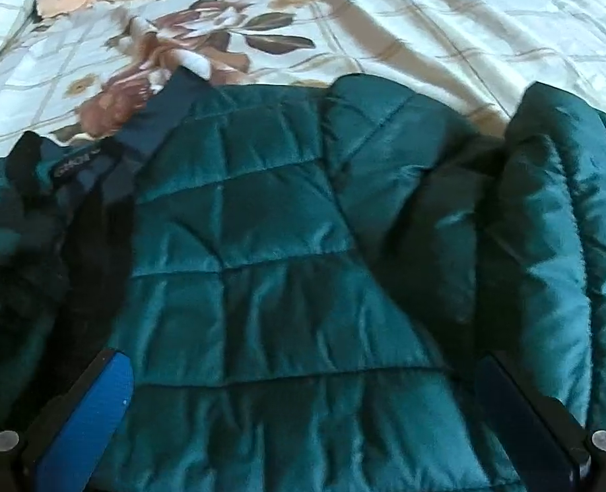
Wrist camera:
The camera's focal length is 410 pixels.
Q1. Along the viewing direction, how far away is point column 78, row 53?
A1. Estimated at 0.410 m.

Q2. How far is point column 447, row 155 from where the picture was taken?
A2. 0.191 m or so.

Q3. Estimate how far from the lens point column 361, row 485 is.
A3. Close to 0.124 m.

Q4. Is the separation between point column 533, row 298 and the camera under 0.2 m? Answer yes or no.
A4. Yes.

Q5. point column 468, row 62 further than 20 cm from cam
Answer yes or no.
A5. Yes.

